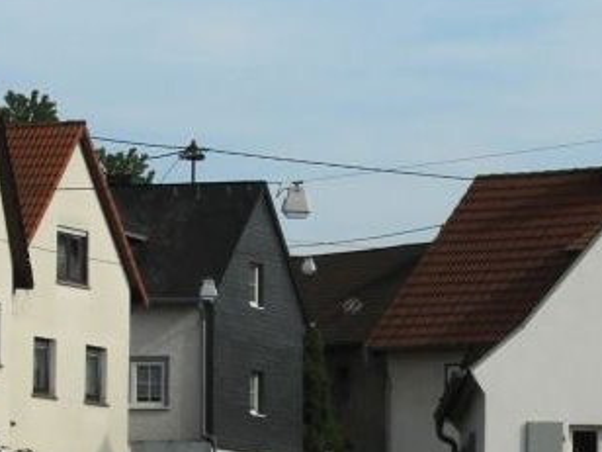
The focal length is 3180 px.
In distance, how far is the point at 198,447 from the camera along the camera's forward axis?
64568mm

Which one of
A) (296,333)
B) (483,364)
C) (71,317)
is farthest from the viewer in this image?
(296,333)

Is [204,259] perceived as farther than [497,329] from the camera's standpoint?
Yes

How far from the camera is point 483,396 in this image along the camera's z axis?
134ft

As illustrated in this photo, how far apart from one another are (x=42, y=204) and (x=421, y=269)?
26.6ft

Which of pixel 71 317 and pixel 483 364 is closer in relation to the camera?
pixel 483 364

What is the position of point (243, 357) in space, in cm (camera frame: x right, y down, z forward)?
(-122, 278, 6742)

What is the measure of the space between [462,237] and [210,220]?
16.2 metres

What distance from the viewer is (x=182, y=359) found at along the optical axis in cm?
6564

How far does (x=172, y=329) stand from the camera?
65767mm

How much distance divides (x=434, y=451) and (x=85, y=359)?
10.3 meters

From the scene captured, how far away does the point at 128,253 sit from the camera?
6050 centimetres

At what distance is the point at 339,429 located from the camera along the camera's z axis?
74.6m

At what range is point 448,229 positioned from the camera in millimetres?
52458

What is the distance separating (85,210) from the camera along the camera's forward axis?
194 ft

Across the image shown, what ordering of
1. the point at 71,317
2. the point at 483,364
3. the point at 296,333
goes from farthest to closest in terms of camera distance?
the point at 296,333 → the point at 71,317 → the point at 483,364

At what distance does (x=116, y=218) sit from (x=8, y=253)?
252 inches

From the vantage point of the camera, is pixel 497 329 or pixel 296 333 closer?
pixel 497 329

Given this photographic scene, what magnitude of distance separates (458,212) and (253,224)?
15.8 m

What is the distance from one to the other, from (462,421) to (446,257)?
692 centimetres

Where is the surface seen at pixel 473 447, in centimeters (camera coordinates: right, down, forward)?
(233, 298, 4280)

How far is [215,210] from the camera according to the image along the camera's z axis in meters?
67.7

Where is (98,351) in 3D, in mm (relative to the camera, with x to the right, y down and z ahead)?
(-3824, 2365, 60199)
